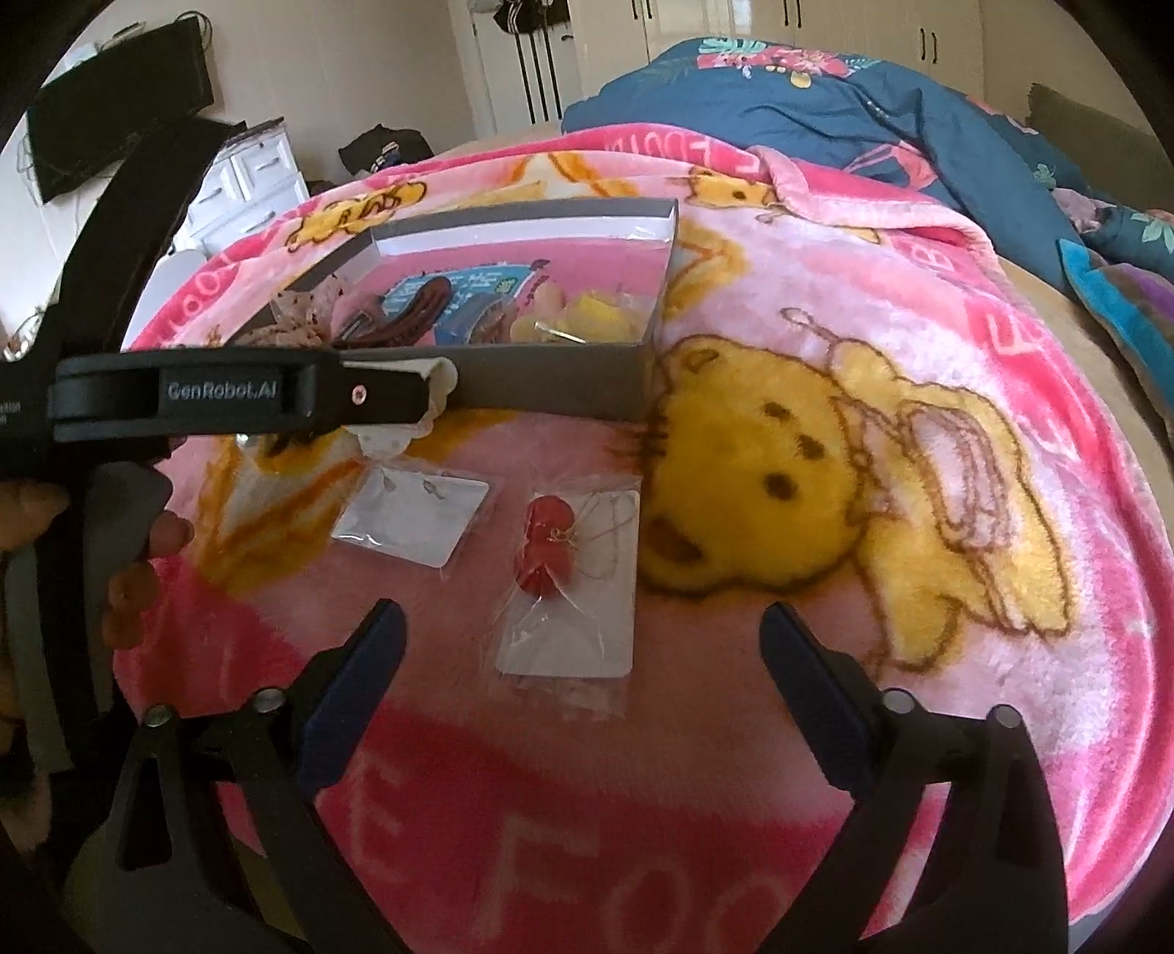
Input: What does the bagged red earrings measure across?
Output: About 4 cm, judging by the image.
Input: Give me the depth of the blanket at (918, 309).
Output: It's about 23 cm away.
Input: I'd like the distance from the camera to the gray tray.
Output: The gray tray sits about 20 cm away.
